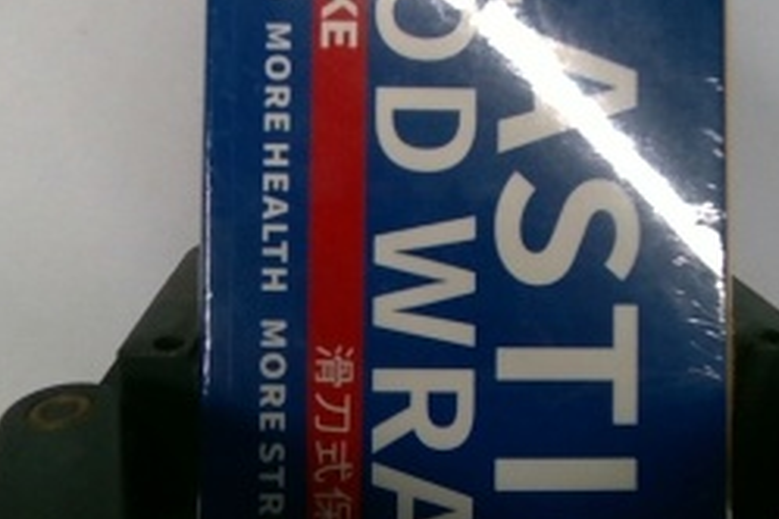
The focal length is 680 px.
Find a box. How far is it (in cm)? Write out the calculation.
Position in the image: (464, 404)
Opposite edges: (208, 231), (724, 231)
Span in pixels = 724 - 208 = 516 px
Physical span ≈ 4.4 cm
Depth = focal length · physical span / span in pixels = 680 · 4.4 / 516 = 5.8 cm
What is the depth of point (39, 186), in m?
0.138
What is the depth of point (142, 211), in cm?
13.9
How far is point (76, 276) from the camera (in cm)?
13.8
